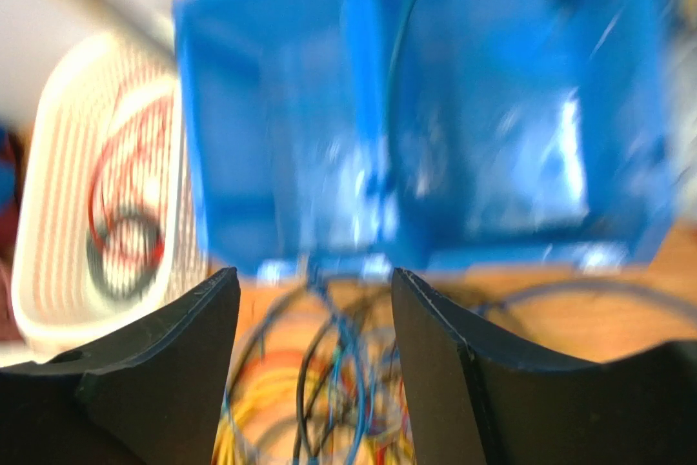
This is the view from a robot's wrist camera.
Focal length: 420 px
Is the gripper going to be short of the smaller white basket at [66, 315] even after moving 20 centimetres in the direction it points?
No.
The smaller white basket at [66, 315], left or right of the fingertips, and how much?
About 29 centimetres to the left.
